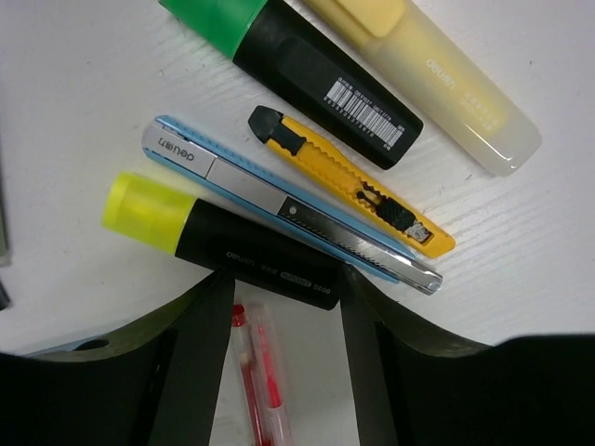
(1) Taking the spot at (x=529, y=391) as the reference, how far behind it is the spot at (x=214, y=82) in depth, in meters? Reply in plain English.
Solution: About 0.115 meters.
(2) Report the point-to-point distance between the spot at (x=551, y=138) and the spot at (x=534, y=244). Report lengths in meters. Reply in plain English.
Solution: Best guess: 0.048 meters.
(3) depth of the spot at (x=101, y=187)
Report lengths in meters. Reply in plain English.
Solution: I'd say 0.160 meters.
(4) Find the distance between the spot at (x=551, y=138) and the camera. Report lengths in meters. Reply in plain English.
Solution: Around 0.155 meters.
